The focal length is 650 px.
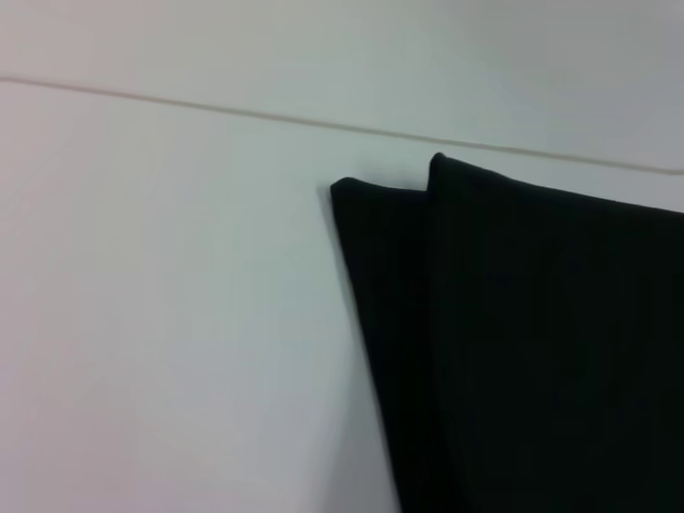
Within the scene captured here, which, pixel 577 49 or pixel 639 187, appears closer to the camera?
pixel 639 187

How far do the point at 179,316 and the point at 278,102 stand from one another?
14.7 centimetres

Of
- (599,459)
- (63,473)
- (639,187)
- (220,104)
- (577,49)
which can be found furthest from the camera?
(577,49)

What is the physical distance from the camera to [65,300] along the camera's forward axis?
0.766 ft

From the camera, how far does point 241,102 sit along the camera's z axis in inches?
13.12

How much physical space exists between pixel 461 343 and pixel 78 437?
14.4 centimetres

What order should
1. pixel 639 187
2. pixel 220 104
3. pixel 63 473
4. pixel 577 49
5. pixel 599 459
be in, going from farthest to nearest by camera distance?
pixel 577 49
pixel 639 187
pixel 220 104
pixel 599 459
pixel 63 473

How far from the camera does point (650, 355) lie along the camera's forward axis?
0.294 meters

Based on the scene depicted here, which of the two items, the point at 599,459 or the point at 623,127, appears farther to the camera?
the point at 623,127

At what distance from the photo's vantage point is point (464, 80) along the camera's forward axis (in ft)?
1.372

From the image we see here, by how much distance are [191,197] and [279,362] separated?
8.8 cm

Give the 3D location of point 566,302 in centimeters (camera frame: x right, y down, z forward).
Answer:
(10.5, 1.9, 29.8)

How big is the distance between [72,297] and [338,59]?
22.3cm

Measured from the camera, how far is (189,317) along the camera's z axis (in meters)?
0.245

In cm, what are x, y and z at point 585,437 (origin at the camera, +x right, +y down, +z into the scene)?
(9.6, 6.8, 25.3)

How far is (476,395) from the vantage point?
0.816 ft

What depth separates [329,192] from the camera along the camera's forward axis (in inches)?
12.29

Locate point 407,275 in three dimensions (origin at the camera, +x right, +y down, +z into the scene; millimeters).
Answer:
(32, 6, 282)

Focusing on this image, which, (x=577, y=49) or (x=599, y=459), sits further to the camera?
(x=577, y=49)

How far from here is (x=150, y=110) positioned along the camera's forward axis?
31.1 centimetres

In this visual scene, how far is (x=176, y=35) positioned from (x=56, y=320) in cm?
19.0

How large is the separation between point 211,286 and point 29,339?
0.219 feet

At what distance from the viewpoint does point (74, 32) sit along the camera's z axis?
0.329 meters
